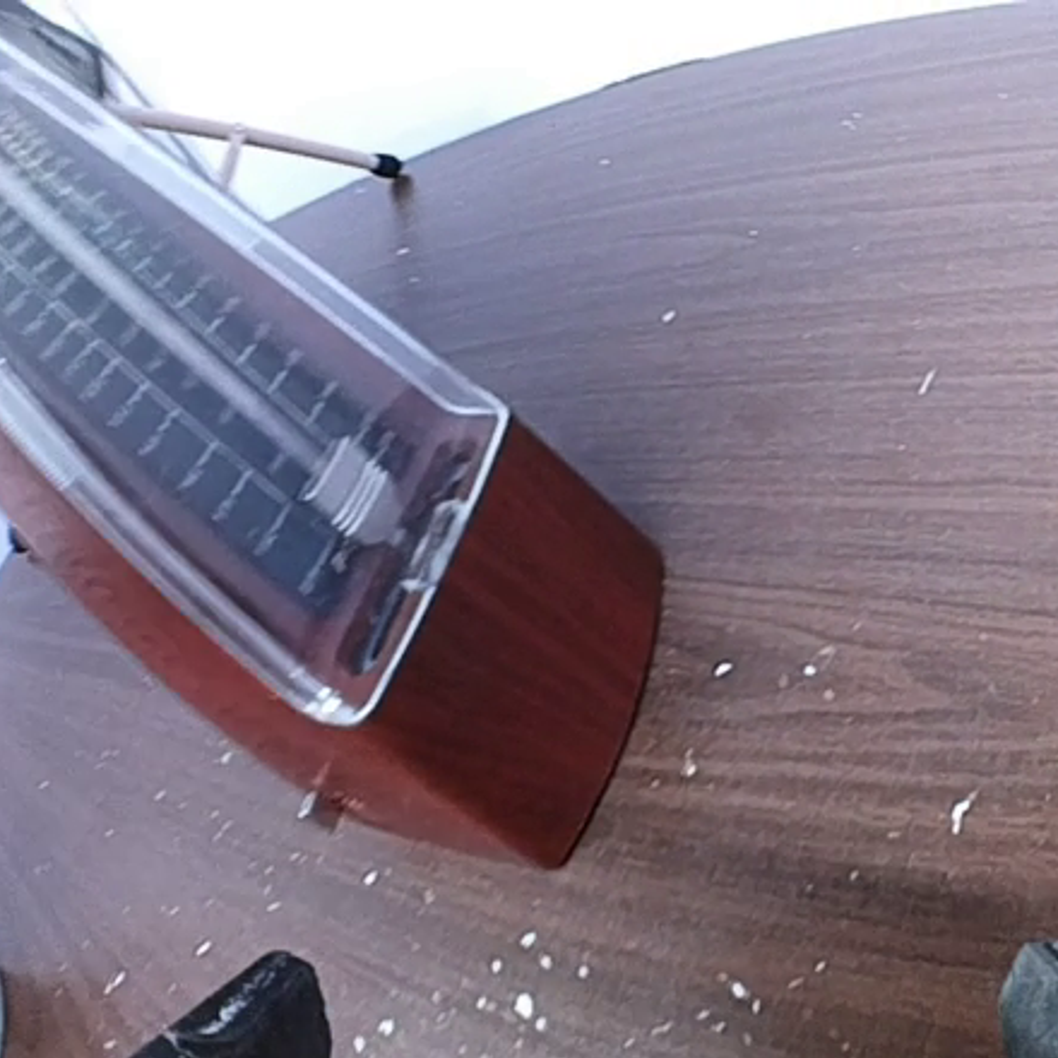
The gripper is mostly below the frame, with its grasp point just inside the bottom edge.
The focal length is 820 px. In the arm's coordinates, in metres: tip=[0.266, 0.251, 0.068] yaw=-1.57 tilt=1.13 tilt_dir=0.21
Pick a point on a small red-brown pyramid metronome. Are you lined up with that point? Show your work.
Small red-brown pyramid metronome: at (330, 539)
Where the gripper would land if it went straight down: (798, 1045)
Gap right in the picture ≈ -0.059 m
Gap up in the picture ≈ 0.083 m
Picture right, in the arm's axes = (cos(yaw), sin(yaw)) = (cos(-1.57), sin(-1.57)) = (0.001, -1.000)
Picture up, in the arm's axes = (-sin(yaw), cos(yaw)) = (1.000, 0.001)
Move = gap right × picture right + gap up × picture up = -0.059 × (0.001, -1.000) + 0.083 × (1.000, 0.001) = (0.083, 0.059) m
Target = tip + move = (0.266, 0.251) + (0.083, 0.059) = (0.349, 0.310) m
Distance to move = √(0.083² + 0.059²) = 0.102 m
Lined up (within 0.02 m)? 0.102 ≥ 0.02, so no
